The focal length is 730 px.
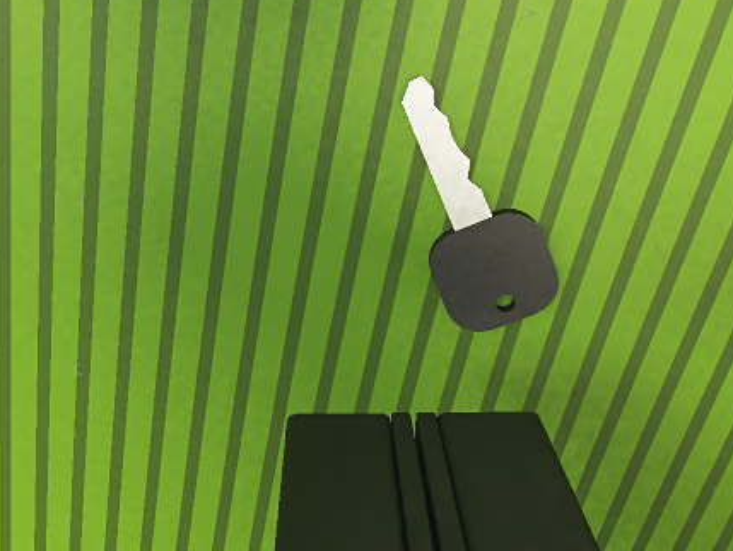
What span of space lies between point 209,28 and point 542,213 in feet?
0.25

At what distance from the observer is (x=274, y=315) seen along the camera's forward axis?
16.2 cm

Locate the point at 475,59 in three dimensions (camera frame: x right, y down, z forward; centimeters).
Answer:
(2.0, -4.1, 14.0)

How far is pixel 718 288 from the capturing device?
0.519 ft

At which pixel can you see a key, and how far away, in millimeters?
[477,235], 151 millimeters

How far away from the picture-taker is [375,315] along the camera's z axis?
6.35 inches

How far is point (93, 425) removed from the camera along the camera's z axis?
0.570ft

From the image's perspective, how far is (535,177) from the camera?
0.15 meters

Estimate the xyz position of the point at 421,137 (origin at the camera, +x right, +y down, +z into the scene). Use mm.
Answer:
(10, -27, 143)

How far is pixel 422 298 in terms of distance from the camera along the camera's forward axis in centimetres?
16.0

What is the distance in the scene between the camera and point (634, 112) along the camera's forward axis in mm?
144

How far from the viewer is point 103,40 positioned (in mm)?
139
